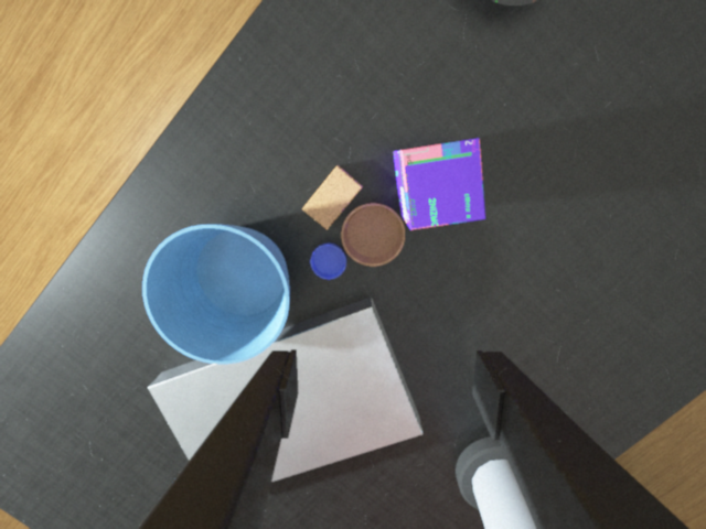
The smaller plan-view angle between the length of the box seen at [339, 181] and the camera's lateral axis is 50 degrees.
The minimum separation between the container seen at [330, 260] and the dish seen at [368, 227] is 0.5 centimetres.
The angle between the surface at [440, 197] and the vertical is 90 degrees.
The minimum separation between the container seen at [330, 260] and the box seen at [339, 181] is 1.5 centimetres.
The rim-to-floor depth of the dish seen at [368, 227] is 1.6 centimetres.
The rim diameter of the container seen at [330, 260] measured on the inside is 3.3 centimetres.
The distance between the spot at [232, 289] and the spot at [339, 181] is 16.1 centimetres.
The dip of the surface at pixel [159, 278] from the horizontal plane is 80 degrees.
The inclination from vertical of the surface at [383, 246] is 89 degrees.
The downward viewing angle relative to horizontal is 75 degrees.
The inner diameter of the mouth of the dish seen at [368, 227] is 5.7 centimetres.
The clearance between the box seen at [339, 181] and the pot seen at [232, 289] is 4.4 centimetres.
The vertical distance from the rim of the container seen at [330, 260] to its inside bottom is 1.2 centimetres.
